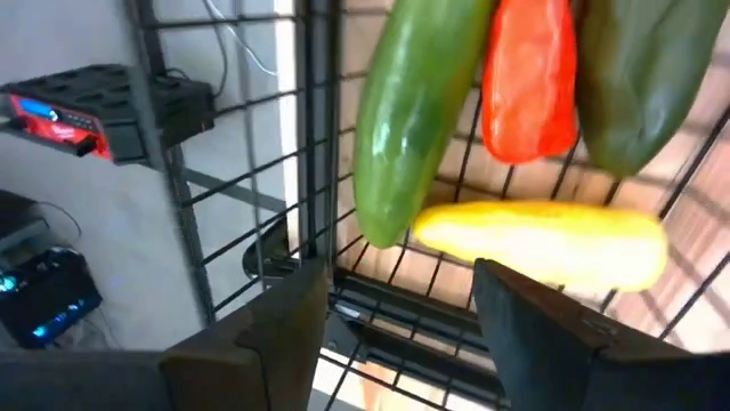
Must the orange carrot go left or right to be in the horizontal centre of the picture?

left

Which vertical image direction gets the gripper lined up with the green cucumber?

up

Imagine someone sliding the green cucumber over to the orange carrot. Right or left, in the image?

right

